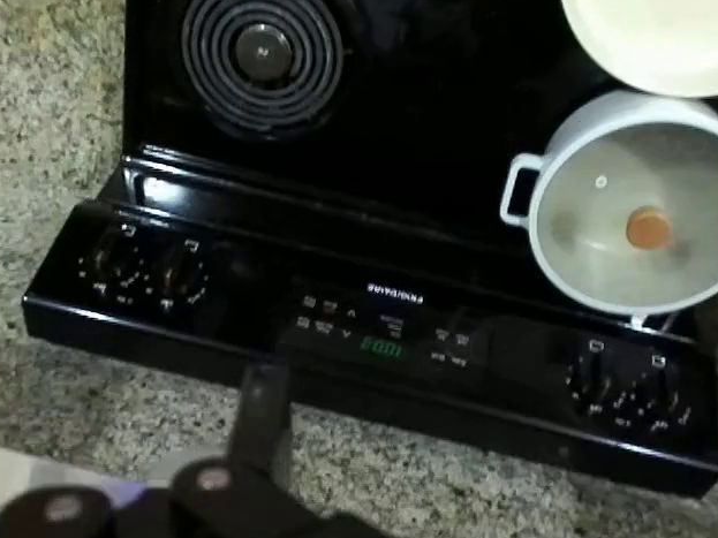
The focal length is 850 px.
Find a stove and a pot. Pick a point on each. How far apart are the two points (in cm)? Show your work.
Stove: pixel (356, 60), depth: about 93.5 cm
Pot: pixel (654, 207), depth: about 90.2 cm
Gap across the image: about 35.9 cm
Depth gap = 93.5 - 90.2 = 3.3 cm
Total distance = sqrt(gap across the image^2 + depth gap^2) = sqrt(35.9^2 + 3.3^2) = 36.1 cm
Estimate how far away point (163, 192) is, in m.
1.009
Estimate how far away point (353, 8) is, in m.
0.901
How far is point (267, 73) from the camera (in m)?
0.949
